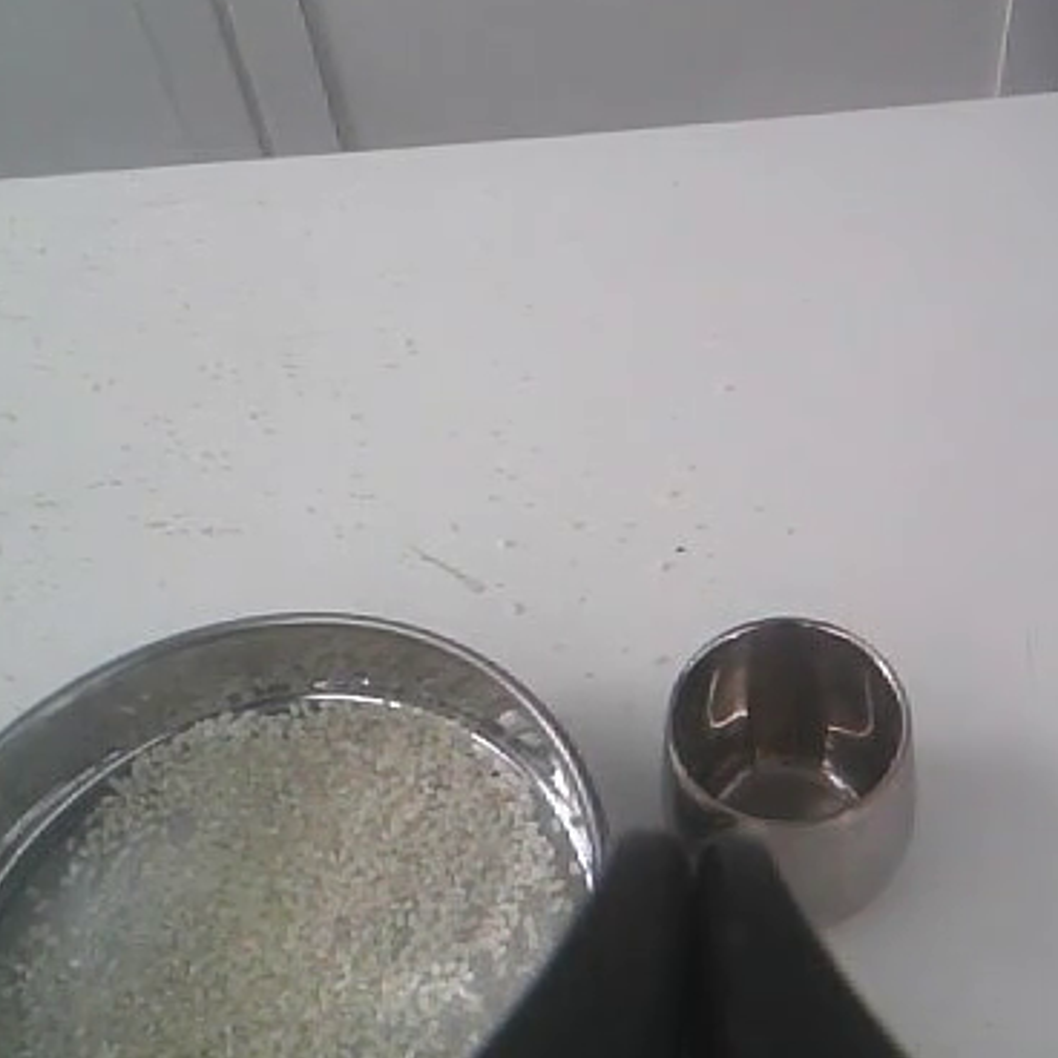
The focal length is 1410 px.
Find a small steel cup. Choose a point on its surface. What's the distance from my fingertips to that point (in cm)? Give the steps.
Where the fingertips would meet: at (685, 938), depth ≈ 12.0 cm
Small steel cup: at (789, 734), depth ≈ 43.7 cm
Forward = object depth - fingertip depth = 43.7 - 12.0 = 31.7 cm
Right of the fingertips ≈ 3.1 cm
Down from the fingertips ≈ 2.1 cm
Distance = √(forward² + right² + down²) = √(31.7² + 3.1² + 2.1²) = 31.9 cm
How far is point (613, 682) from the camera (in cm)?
48.7
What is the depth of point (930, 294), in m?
0.603
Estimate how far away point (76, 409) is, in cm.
59.6
